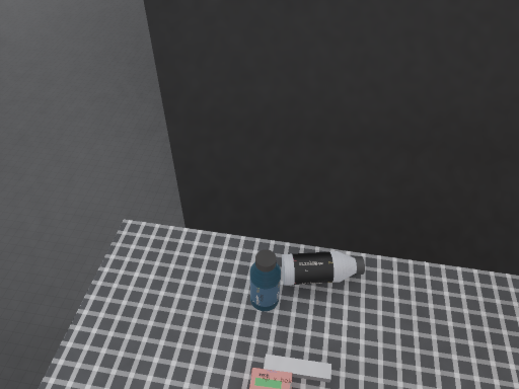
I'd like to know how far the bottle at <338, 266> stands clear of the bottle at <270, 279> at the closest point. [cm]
1.2 centimetres.
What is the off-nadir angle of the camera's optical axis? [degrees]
43 deg.
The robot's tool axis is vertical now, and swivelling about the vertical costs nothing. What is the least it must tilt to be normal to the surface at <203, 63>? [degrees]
90 deg.
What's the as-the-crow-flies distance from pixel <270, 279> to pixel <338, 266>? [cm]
12.6 centimetres.
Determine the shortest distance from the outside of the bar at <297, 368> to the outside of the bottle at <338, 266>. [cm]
11.4 centimetres.
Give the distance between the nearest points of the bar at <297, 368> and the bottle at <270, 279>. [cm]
7.4 centimetres.
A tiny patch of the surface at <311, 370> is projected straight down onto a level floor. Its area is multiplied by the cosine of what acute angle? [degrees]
1 deg.
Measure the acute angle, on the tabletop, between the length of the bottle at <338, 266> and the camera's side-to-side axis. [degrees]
4 deg.
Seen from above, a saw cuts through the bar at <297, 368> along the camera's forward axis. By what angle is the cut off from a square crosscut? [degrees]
9 deg.
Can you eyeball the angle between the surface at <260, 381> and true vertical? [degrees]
90 deg.
